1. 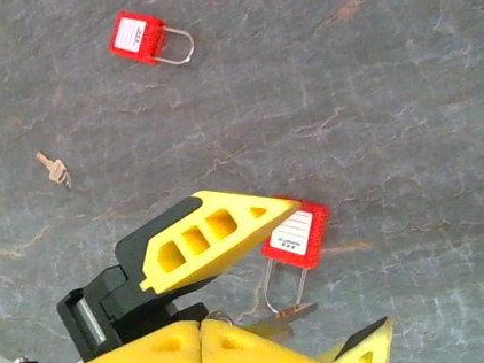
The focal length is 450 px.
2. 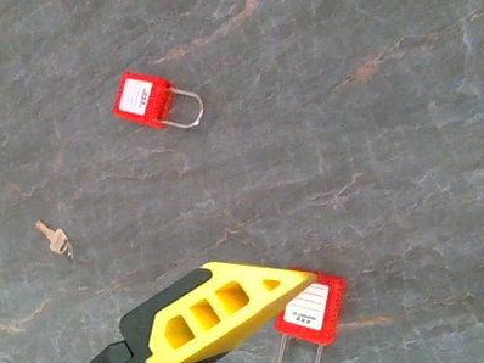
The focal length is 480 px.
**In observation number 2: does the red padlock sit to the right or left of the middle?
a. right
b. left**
b. left

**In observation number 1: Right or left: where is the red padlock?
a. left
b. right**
a. left

